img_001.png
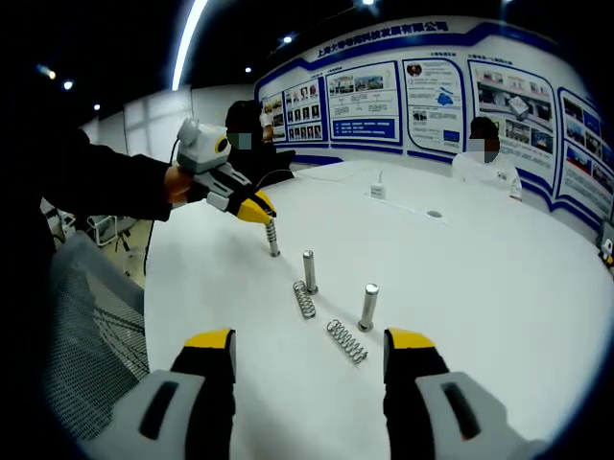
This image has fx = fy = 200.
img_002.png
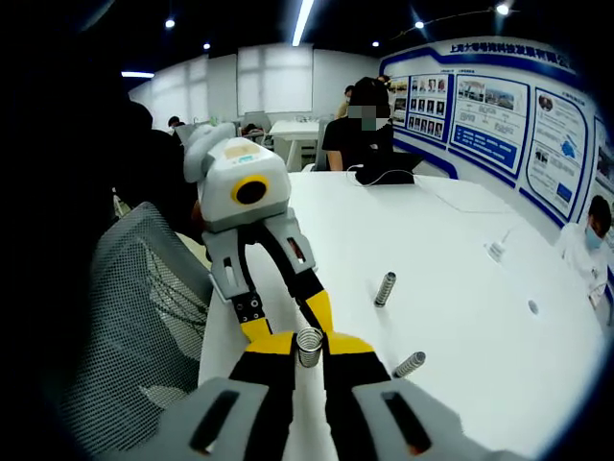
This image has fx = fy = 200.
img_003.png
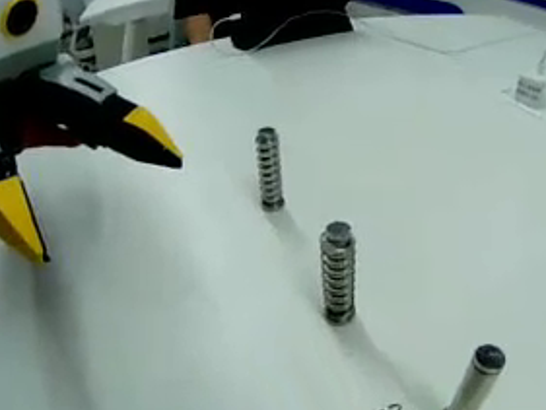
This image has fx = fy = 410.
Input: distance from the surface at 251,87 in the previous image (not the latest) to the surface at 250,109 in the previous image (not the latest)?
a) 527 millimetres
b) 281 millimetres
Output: a)
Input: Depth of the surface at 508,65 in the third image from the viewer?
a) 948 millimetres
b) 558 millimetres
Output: b)
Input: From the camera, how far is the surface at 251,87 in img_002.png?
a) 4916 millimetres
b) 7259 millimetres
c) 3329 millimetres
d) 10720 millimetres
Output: c)
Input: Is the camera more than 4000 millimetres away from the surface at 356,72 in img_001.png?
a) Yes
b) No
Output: b)
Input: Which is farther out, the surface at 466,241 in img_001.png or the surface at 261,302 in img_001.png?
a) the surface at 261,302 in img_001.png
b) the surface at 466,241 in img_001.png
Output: b)
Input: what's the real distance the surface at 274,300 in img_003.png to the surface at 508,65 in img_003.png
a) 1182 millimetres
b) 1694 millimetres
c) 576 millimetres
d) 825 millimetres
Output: c)
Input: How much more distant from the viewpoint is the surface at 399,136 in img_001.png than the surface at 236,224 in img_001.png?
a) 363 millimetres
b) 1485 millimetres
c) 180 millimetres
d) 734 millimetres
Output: b)
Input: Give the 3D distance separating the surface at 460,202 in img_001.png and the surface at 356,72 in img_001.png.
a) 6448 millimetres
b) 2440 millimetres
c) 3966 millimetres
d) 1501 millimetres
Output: b)
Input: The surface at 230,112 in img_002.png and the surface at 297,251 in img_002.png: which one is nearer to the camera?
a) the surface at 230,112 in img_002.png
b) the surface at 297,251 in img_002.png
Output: b)
